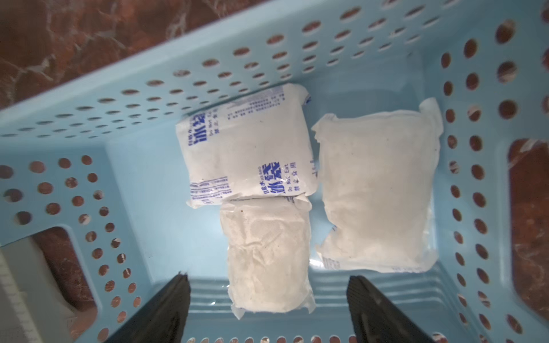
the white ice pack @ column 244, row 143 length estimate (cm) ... 8.9
